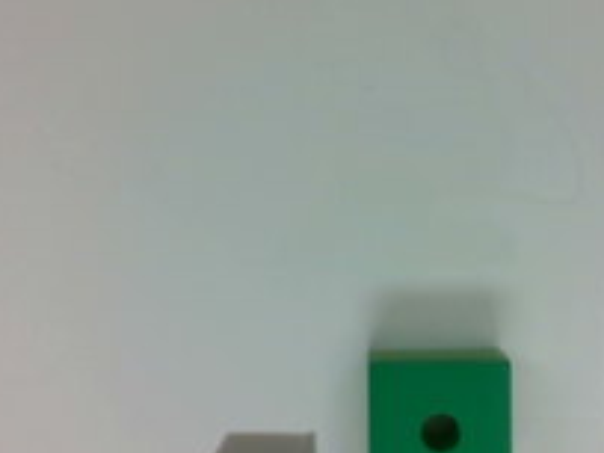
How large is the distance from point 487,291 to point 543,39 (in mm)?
114

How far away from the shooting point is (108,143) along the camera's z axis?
16.14 inches

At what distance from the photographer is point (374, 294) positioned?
406 millimetres

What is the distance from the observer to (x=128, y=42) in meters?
0.407

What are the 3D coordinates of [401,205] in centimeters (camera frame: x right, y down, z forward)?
(4.4, -0.9, 40.3)

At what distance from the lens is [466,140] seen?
400 mm

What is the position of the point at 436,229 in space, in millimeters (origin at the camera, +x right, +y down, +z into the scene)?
(60, 1, 403)

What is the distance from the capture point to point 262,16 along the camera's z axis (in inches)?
15.87

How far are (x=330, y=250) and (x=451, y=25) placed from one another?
113mm

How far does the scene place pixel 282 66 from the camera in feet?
1.323

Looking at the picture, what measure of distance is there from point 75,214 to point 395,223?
14.2 centimetres

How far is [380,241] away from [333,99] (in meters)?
0.067

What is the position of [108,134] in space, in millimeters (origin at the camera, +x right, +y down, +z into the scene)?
(-86, -41, 410)

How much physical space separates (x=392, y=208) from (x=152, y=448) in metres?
0.153

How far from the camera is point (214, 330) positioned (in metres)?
0.411

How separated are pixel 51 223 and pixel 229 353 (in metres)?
0.098

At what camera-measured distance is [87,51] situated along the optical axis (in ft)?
1.341

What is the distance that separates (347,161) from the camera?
1.324 feet
